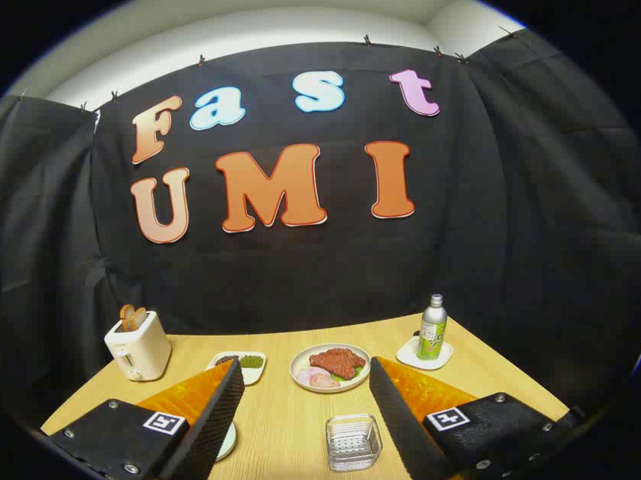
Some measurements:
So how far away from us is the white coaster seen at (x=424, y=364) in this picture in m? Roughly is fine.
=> 0.49 metres
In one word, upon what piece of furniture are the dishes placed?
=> Table
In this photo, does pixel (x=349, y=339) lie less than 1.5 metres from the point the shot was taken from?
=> Yes
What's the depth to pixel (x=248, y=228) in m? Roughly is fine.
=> 0.84 metres
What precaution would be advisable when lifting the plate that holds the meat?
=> Keep it level.
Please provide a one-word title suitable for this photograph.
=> Mealtime
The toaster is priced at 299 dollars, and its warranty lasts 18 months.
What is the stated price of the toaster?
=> The stated price of the toaster is 299 dollars.
